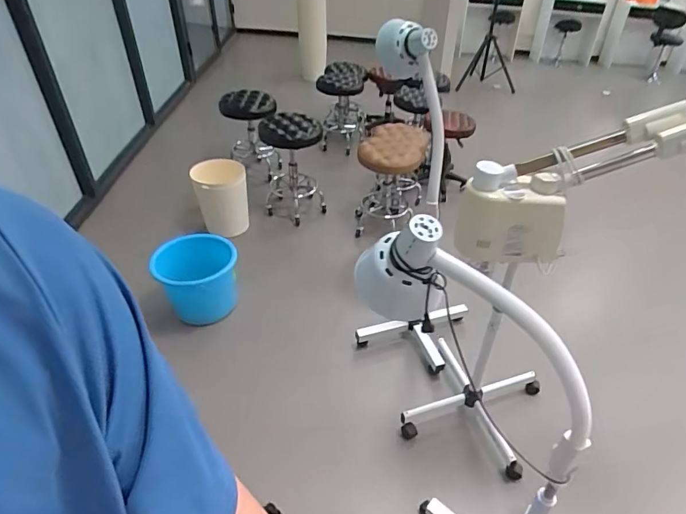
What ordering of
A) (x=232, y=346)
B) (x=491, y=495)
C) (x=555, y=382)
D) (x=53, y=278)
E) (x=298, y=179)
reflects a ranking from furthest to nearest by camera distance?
1. (x=298, y=179)
2. (x=232, y=346)
3. (x=555, y=382)
4. (x=491, y=495)
5. (x=53, y=278)

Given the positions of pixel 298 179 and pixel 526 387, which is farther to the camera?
pixel 298 179

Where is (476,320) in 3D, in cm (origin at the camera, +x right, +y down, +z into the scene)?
(57.8, 27.1, 190.0)

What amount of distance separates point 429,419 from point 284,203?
1.377 m

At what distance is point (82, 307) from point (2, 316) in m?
0.029

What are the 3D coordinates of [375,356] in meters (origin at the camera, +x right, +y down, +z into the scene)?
(0.139, 0.406, 1.854)

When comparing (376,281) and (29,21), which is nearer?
(376,281)

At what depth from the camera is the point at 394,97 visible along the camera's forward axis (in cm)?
264.0

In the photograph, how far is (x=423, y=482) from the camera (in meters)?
1.472

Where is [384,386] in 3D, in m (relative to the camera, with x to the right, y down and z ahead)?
(0.168, 0.503, 1.761)

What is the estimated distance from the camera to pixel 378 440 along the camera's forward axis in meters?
1.624

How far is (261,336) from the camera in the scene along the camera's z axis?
193.2 centimetres

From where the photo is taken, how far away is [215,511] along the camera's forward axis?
273 mm

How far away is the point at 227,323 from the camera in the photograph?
192.5 cm

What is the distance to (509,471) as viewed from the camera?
1468 millimetres

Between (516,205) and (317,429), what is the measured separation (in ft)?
3.699

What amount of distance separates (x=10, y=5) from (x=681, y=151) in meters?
2.383

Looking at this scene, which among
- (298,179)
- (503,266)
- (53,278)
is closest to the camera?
(53,278)

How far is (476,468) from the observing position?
4.923 feet

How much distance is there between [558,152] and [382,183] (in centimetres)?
152.3

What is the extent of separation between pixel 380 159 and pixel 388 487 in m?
1.357

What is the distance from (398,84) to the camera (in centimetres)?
242.0

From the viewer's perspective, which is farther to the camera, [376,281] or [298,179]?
[298,179]
